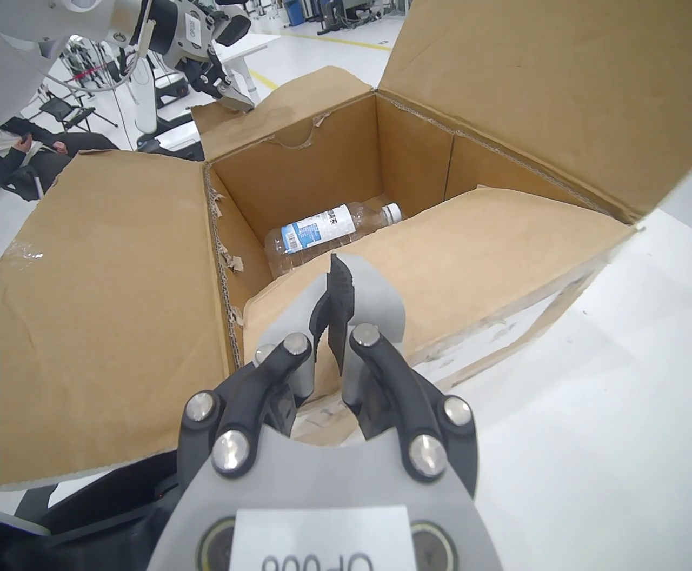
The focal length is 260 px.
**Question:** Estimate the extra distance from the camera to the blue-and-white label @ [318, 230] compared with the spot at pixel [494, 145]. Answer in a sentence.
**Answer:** Behind the spot at pixel [494, 145], at a greater camera distance, sits the blue-and-white label @ [318, 230], by 0.138 m.

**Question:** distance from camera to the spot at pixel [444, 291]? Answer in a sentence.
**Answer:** The estimated depth of the spot at pixel [444, 291] from the camera is 0.143 m.

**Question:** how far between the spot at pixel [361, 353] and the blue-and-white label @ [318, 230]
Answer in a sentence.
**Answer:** Measured in 3D, the distance from the spot at pixel [361, 353] to the blue-and-white label @ [318, 230] is 0.268 m.

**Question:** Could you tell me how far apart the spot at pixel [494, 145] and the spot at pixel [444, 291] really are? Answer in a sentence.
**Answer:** The spot at pixel [494, 145] and the spot at pixel [444, 291] sit about 0.139 m from each other.

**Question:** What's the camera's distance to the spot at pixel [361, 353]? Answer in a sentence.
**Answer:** Relative to the camera, the spot at pixel [361, 353] sits at a depth of 0.081 m.

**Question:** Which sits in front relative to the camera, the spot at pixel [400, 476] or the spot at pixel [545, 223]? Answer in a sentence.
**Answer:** Out of the spot at pixel [400, 476] and the spot at pixel [545, 223], closest to the camera is the spot at pixel [400, 476].

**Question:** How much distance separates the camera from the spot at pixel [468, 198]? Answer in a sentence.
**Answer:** The camera's distance to the spot at pixel [468, 198] comes out to 0.206 m.

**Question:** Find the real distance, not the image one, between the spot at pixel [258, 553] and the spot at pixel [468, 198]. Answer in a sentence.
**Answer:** A straight line from the spot at pixel [258, 553] to the spot at pixel [468, 198] would be 0.232 m long.

